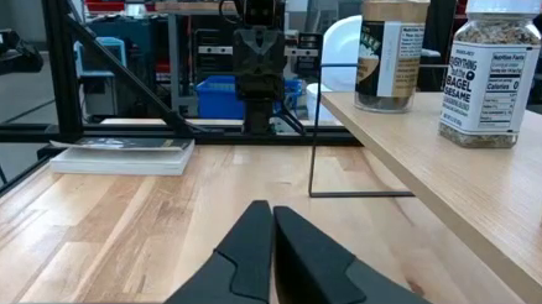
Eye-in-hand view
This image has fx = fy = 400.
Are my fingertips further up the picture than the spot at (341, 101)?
no
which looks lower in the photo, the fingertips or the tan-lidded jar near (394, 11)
the fingertips
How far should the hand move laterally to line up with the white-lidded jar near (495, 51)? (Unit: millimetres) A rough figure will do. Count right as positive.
+164
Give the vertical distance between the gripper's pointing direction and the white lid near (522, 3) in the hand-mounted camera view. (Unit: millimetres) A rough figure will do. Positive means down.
-57
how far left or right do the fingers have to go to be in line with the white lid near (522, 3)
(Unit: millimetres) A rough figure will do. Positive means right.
+176
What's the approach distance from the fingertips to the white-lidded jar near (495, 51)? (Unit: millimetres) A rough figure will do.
180
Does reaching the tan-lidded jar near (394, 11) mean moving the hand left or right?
right
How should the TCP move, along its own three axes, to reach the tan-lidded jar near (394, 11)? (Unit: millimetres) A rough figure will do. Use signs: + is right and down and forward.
(+133, -49, +291)
